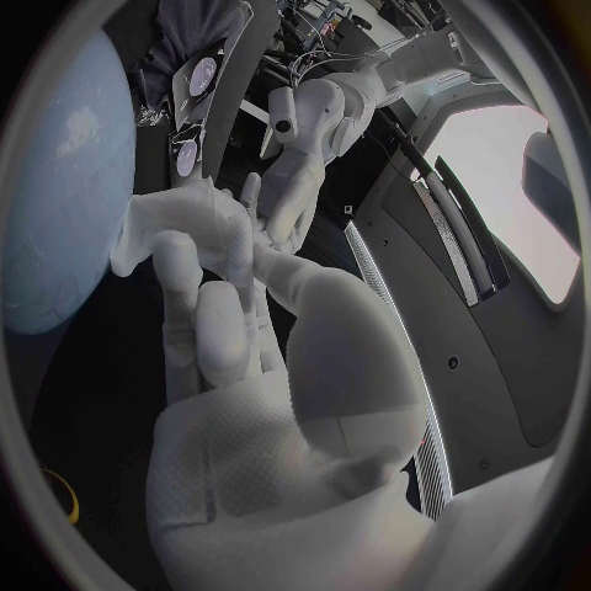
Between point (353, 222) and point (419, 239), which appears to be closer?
point (419, 239)

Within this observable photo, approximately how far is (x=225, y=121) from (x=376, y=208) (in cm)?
232.6

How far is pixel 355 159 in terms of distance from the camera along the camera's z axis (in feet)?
7.170

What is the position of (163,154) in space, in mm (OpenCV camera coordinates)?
(-275, -242, 243)

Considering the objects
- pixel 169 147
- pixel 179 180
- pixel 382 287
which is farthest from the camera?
pixel 382 287

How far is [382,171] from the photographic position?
7.430 feet

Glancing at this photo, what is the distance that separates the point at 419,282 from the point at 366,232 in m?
1.101

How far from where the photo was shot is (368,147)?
2.100m

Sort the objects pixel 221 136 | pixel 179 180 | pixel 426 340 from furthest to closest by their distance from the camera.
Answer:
pixel 426 340, pixel 221 136, pixel 179 180

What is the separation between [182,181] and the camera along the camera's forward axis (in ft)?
1.152

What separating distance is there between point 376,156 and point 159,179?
9.990ft

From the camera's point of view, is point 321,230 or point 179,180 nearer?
point 179,180

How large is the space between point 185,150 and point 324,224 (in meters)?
2.031

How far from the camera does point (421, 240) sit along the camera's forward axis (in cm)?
134.9

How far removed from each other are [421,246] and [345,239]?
1.160 m

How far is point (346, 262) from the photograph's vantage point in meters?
1.821

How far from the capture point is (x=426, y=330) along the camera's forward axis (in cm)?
108.2

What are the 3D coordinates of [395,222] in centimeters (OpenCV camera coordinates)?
(129.6, -72.1, 173.2)

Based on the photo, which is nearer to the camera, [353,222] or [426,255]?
[426,255]

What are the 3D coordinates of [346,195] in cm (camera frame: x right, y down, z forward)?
(91.1, -131.0, 243.6)

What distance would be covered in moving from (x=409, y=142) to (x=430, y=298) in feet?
3.767

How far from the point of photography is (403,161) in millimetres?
1878

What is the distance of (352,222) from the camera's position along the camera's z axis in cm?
253.3
